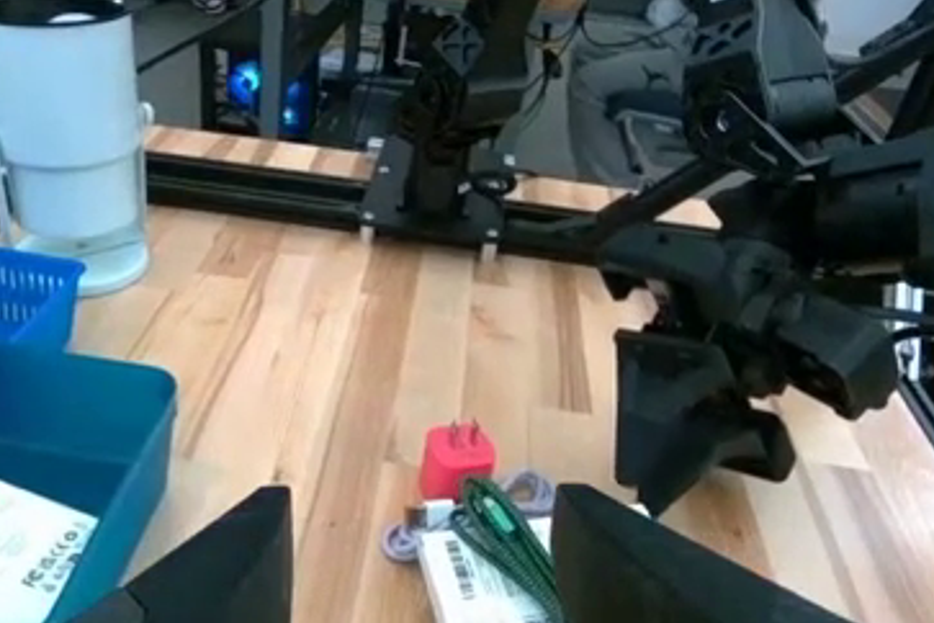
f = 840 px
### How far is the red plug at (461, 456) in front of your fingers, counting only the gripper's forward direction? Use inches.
approximately 12.5 in

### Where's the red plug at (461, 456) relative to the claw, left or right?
right

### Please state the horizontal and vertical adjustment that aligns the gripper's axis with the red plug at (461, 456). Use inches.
right 1.8 in and down 5.5 in

